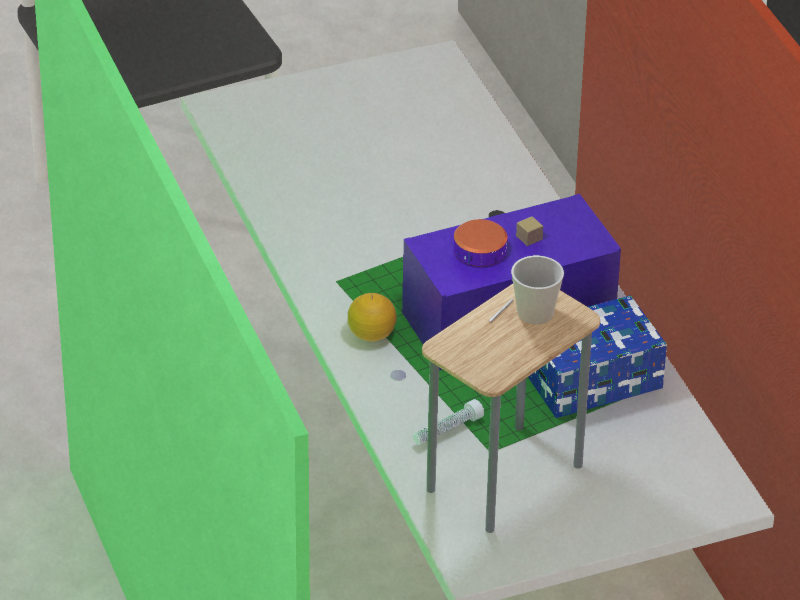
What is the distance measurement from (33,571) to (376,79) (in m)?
1.127

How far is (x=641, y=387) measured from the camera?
489.4 cm

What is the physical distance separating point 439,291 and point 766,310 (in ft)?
2.247

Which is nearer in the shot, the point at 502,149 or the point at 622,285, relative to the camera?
the point at 502,149

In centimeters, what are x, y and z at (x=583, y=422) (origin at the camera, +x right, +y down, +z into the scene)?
(28.0, 18.7, 471.0)

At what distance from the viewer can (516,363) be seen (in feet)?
14.807

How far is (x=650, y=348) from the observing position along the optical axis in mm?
4847

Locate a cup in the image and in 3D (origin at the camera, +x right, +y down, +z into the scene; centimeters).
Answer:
(536, 288), at (20.0, -1.7, 452.2)

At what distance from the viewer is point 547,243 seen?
494.7cm

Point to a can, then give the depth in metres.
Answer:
[480,242], 4.891 metres

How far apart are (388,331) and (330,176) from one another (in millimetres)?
460

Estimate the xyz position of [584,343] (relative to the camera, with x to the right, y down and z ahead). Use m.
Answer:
(0.275, 0.065, 4.608)

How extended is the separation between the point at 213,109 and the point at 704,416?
3.726 feet

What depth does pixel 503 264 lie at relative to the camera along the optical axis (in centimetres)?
490.5

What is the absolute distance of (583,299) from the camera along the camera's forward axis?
16.306ft

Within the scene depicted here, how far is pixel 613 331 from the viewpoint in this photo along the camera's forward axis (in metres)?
4.877

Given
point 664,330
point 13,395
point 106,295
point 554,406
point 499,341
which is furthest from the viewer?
point 13,395

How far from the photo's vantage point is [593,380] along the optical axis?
15.876 ft

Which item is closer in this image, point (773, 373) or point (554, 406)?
point (554, 406)
